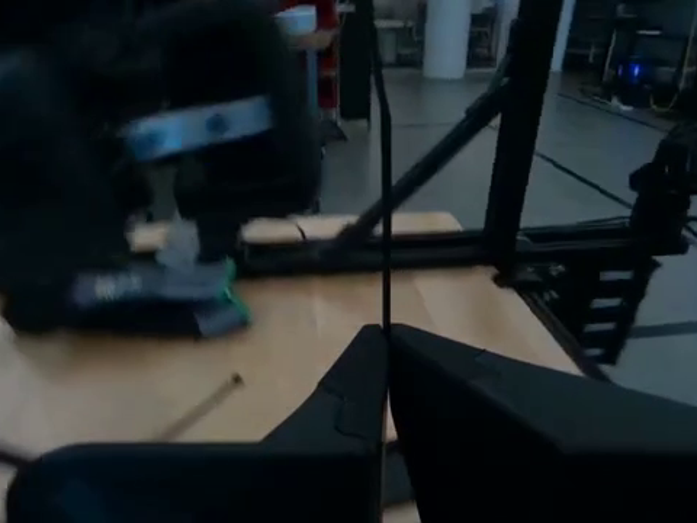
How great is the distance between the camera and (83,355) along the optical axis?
46.2 cm

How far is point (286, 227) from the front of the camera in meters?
0.691

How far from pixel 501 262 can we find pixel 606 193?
9.138 feet

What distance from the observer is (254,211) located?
148mm

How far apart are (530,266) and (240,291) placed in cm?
37.2

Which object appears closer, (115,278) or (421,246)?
(115,278)

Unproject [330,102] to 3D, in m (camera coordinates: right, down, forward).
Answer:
(-0.143, -1.252, 3.711)

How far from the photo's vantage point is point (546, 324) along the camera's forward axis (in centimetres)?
50.7

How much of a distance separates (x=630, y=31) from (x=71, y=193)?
610.6 centimetres

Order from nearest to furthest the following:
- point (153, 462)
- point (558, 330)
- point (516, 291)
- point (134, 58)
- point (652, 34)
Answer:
point (153, 462), point (134, 58), point (558, 330), point (516, 291), point (652, 34)

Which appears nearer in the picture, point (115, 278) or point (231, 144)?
point (231, 144)

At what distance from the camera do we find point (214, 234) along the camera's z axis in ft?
1.883

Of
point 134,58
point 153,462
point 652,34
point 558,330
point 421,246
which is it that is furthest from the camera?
point 652,34

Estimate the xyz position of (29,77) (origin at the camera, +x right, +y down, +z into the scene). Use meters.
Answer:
(-0.081, -0.047, 0.119)

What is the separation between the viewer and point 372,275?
0.600m

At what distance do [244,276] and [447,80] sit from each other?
5.093m

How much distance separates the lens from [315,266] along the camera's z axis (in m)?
0.592

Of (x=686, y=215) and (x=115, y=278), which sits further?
(x=686, y=215)

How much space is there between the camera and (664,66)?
4.640m

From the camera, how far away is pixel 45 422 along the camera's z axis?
388 millimetres

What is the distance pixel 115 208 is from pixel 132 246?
0.558 m

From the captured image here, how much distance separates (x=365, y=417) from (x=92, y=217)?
0.111 meters

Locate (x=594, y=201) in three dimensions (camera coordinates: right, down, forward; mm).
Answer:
(1508, -369, 2872)
